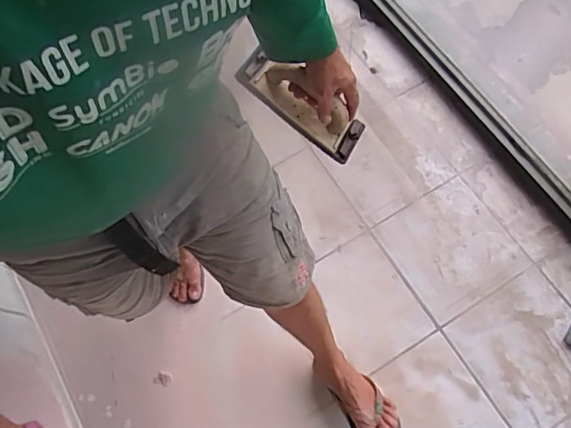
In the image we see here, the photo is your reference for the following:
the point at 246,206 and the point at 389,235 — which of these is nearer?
the point at 246,206

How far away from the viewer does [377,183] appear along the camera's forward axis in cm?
143.8

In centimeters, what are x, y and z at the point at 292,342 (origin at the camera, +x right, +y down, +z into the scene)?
(1.9, 31.6, 126.3)

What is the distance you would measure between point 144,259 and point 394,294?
859 millimetres

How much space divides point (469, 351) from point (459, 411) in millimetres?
141

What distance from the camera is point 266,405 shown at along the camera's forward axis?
48.56 inches

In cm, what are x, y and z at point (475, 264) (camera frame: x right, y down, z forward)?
(51.3, 13.4, 134.7)

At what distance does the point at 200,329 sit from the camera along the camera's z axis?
4.293 ft

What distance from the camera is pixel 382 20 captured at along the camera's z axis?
1665 millimetres

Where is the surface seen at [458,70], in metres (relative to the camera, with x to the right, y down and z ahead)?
(0.542, -0.450, 1.522)

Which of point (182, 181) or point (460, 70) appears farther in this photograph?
point (460, 70)

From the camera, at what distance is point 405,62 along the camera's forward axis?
1613mm

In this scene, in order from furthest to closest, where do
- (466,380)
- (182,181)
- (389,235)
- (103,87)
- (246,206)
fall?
(389,235), (466,380), (246,206), (182,181), (103,87)

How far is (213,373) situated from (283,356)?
179 millimetres

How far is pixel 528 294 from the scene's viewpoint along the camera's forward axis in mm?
1303

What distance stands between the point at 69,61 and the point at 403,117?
1.393 m

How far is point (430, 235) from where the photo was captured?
137.8cm

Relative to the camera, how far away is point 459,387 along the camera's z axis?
122.1 cm

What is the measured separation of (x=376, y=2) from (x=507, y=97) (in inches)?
21.42

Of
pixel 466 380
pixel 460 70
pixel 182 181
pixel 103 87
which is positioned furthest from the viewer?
pixel 460 70

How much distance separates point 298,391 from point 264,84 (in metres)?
0.775

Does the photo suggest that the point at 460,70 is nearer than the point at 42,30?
No

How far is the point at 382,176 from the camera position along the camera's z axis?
56.96 inches
